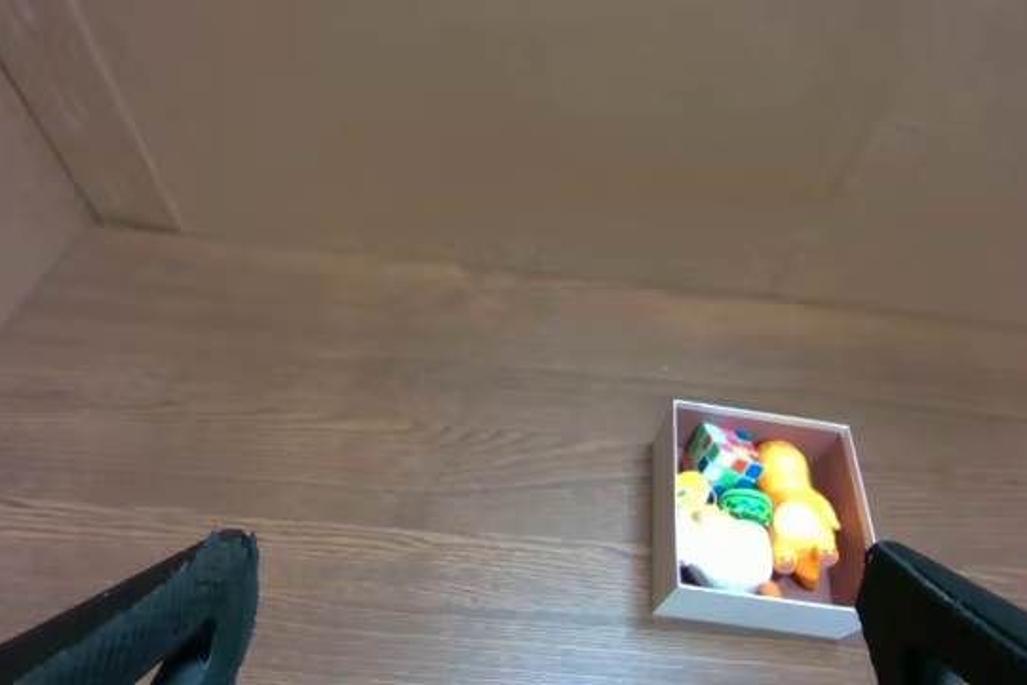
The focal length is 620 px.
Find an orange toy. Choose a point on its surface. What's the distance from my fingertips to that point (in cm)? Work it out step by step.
Where the fingertips would meet: at (557, 563), depth ~ 9.5 cm
Orange toy: at (803, 520), depth ~ 60.0 cm
Ahead = object depth - fingertip depth = 60.0 - 9.5 = 50.5 cm
Right of the fingertips ~ 23.5 cm
Down from the fingertips ~ 13.7 cm
Straight-line distance = sqrt(ahead**2 + right**2 + down**2) = sqrt(50.5**2 + 23.5**2 + 13.7**2) = 57.4 cm
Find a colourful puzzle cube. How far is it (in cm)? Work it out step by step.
Pixel: (719, 455)
Edges: (695, 434), (753, 482)
Size in pixels = sqrt((753 - 695)**2 + (482 - 434)**2) = 75 px
Physical size ~ 7.5 cm
Distance = focal length * physical size / size in pixels = 620 * 7.5 / 75 = 62.0 cm
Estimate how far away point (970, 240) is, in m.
0.794
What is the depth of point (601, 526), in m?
0.643
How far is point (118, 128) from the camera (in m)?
0.692
